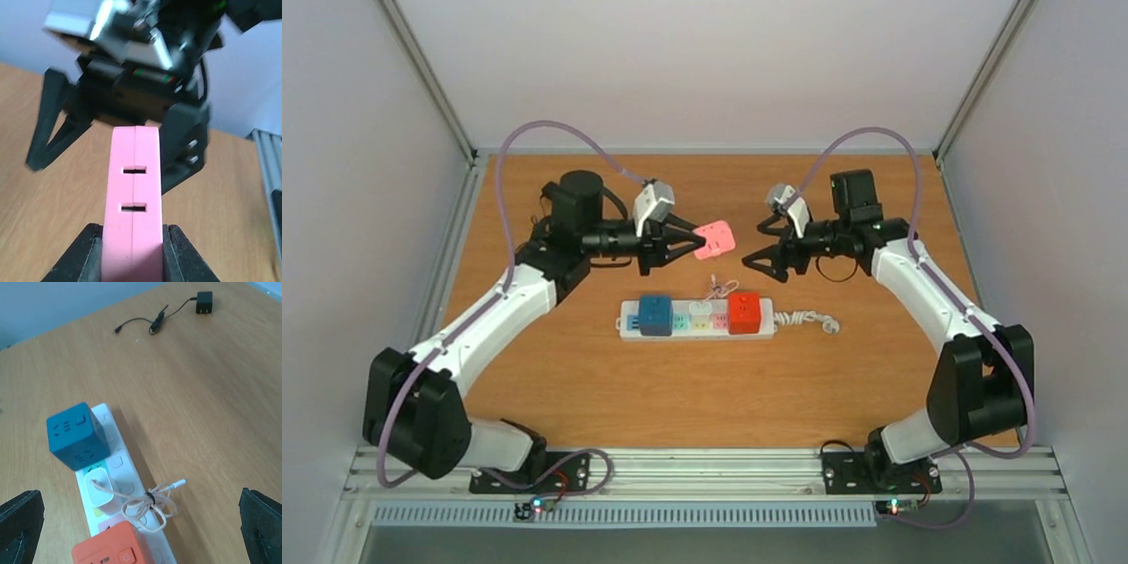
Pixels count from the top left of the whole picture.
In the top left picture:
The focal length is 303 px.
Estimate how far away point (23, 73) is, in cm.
72.4
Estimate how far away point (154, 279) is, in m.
0.077
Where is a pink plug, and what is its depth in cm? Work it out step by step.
Pixel: (133, 198)
Opposite edges: (103, 223), (161, 223)
Size in the image = 161 - 103 = 58 px
True size ≈ 1.6 cm
Distance = focal length · true size / size in the image = 303 · 1.6 / 58 = 8.4 cm
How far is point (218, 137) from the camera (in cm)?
69.7
